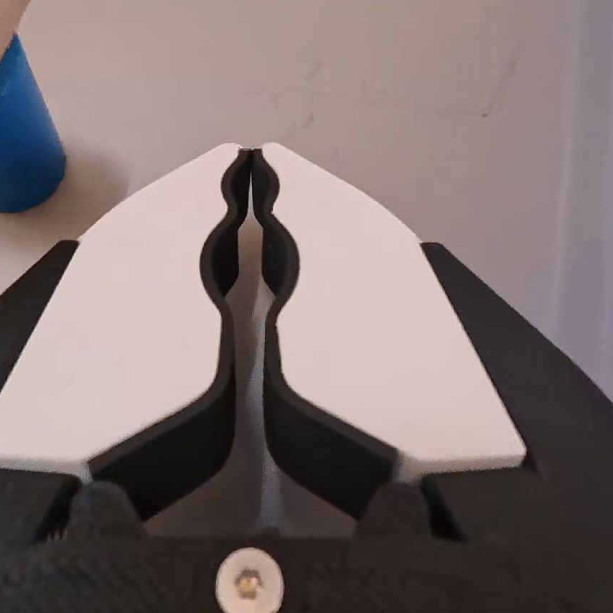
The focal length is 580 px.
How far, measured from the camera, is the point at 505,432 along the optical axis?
74 mm

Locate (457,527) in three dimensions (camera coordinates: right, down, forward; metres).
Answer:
(0.015, 0.021, 0.066)

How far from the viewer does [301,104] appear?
18.1 centimetres

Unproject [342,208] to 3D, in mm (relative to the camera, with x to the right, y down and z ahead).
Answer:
(6, -19, 103)

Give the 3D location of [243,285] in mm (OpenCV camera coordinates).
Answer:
(-19, -8, 170)

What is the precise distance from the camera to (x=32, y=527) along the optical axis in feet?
0.20

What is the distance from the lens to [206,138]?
0.564ft

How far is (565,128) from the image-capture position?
0.20m

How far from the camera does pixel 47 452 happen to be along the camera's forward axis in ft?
0.22

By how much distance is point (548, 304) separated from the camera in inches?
7.64

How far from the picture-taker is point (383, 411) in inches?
2.94

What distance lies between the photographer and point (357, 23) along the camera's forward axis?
0.624 ft
